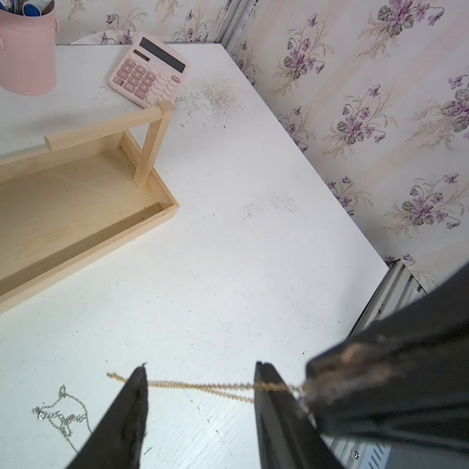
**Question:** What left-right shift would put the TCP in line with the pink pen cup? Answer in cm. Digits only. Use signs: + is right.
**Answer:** -24.2

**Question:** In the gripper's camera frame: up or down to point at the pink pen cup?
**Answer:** up

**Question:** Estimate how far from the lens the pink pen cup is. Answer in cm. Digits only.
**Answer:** 35.1

